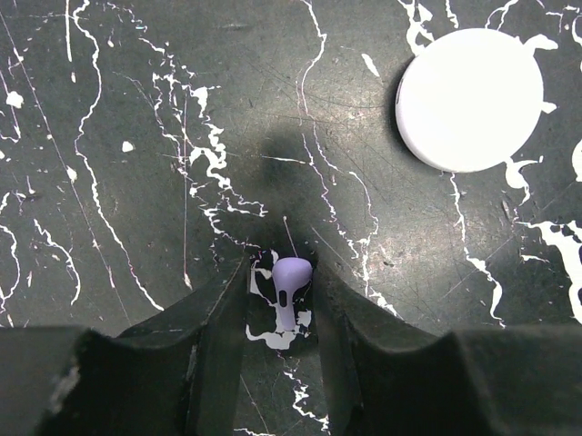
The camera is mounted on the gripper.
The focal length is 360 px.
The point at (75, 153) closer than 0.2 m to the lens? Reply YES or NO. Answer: YES
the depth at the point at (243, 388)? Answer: Roughly 0.163 m
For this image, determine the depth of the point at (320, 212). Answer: Roughly 0.148 m
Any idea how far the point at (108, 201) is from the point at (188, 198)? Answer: Roughly 0.034 m
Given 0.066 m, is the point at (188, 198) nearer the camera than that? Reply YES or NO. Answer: NO
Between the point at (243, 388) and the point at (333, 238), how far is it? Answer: Roughly 0.081 m
